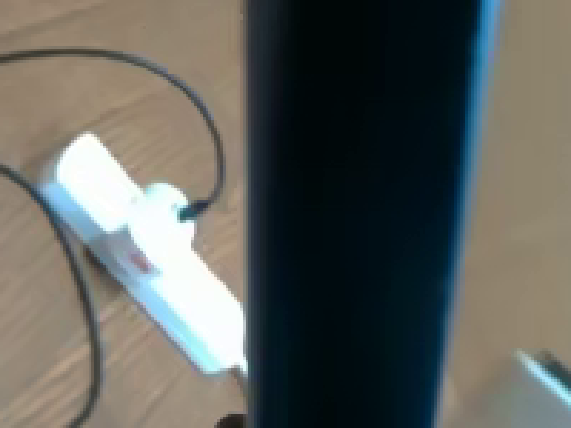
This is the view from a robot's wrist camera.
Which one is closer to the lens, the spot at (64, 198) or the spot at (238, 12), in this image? spot at (64, 198)
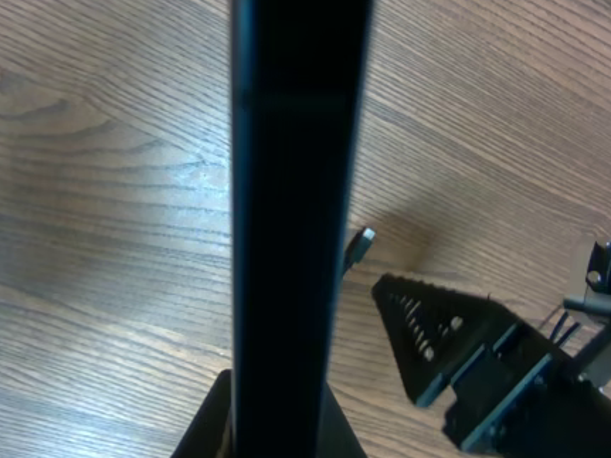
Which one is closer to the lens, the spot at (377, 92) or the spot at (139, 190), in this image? spot at (139, 190)
